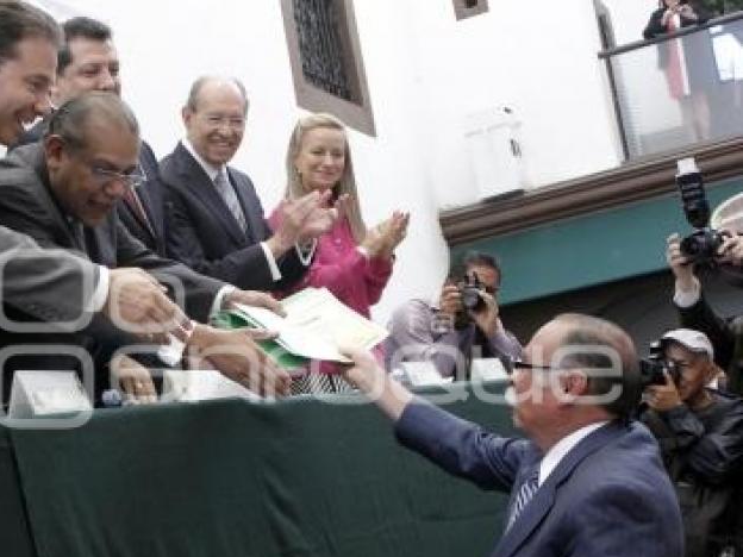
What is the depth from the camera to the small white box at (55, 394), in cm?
222.1
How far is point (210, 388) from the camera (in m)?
2.75
